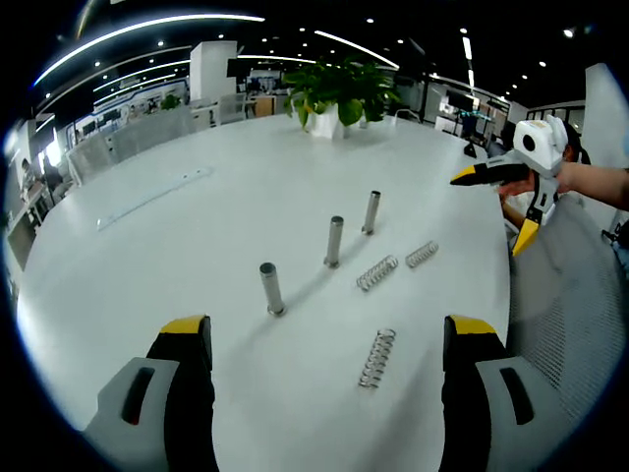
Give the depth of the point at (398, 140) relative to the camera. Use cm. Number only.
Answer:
76.4
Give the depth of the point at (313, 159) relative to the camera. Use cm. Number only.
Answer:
47.5
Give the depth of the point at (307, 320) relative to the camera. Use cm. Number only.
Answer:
16.9
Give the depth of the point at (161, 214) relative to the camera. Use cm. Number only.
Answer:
27.3
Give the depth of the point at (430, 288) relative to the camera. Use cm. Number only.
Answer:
19.9
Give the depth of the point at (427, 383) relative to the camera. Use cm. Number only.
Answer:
11.9
